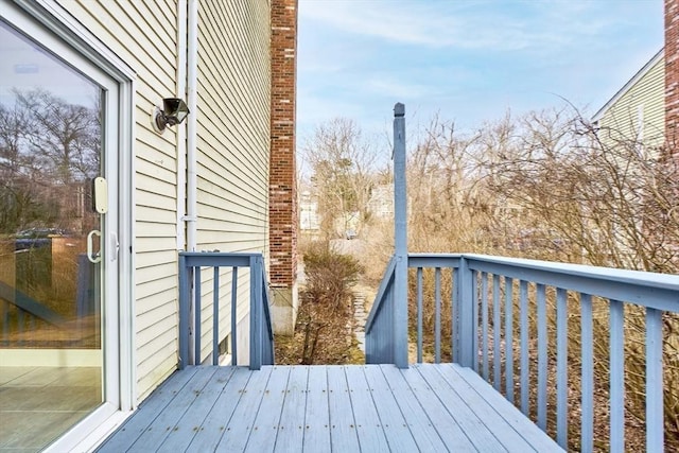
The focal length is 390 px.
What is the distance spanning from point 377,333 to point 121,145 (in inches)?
107

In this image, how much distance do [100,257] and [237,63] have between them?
3.82m

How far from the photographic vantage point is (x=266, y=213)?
299 inches

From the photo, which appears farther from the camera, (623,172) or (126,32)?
(623,172)

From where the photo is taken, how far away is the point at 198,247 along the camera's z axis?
3613 mm

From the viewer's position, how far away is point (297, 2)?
8.97 metres

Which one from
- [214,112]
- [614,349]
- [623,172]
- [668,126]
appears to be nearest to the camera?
[614,349]

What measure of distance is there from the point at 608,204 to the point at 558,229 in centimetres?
64

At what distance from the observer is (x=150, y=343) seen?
2.45m

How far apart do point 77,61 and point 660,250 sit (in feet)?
13.5

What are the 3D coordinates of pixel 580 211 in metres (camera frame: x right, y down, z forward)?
(2.34, -0.14, 3.74)

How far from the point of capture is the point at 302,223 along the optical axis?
52.0 ft

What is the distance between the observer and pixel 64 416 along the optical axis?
179 cm

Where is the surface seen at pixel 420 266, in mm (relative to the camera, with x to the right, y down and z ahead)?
(657, 326, 3123)

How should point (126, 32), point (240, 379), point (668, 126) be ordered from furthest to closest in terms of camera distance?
point (668, 126) → point (240, 379) → point (126, 32)

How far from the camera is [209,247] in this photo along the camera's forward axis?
397 centimetres

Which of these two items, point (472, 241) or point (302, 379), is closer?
point (302, 379)

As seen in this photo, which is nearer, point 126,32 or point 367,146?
point 126,32

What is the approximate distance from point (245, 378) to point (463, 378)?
1534mm

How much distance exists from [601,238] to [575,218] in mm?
301

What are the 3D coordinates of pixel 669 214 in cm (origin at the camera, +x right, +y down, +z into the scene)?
(255, -9, 297)

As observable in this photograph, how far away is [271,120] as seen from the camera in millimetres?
7965

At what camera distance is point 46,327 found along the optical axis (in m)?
1.72
